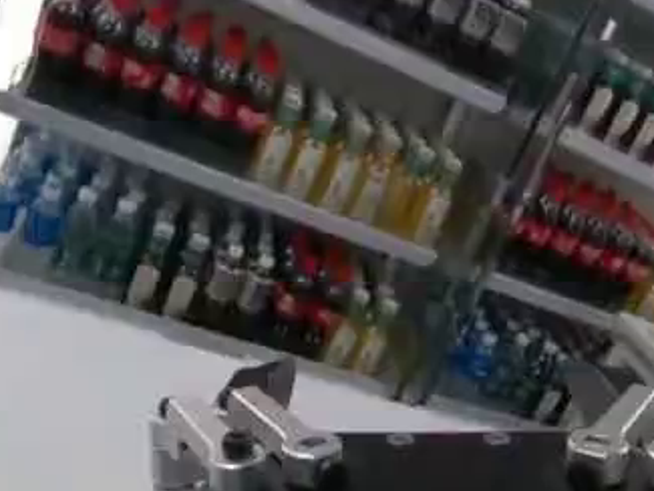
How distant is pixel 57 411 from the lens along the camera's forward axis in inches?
18.74

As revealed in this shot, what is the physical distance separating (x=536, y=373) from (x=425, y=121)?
68.1cm

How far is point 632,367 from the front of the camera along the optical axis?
131.7cm

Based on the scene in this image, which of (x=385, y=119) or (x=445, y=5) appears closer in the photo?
(x=445, y=5)

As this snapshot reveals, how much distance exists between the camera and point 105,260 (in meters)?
1.34

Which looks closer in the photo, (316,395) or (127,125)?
(316,395)

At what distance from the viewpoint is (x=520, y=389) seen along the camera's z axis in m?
1.58

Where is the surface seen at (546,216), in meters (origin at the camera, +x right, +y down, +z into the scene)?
(0.496, -0.066, 1.454)

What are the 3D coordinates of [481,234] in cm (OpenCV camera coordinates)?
(31.5, -2.3, 132.0)

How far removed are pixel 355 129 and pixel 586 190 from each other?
62.0cm

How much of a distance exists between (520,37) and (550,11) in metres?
0.08

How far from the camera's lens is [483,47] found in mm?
1334

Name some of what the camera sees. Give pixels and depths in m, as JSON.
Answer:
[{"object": "shelves", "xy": [359, 45], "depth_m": 1.251}]

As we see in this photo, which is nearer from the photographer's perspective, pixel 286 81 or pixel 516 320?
pixel 286 81

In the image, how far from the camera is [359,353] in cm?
148.8

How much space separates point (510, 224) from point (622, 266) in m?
0.42

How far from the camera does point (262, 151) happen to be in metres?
1.32

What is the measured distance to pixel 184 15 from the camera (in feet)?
4.75
